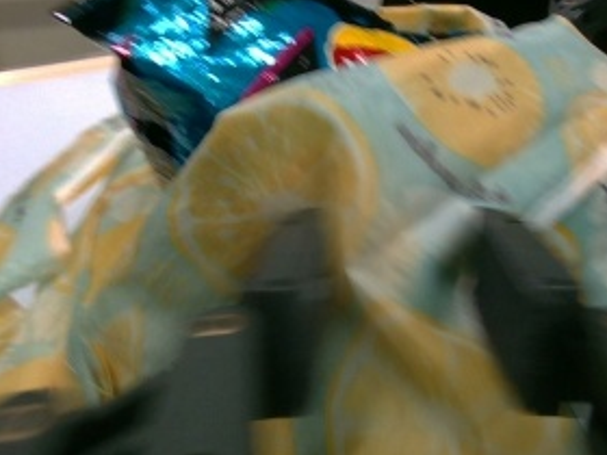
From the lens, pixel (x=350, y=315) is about 82 mm away.
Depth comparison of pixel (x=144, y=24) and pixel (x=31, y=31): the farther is pixel (x=31, y=31).
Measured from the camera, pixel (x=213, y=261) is 98 mm away.
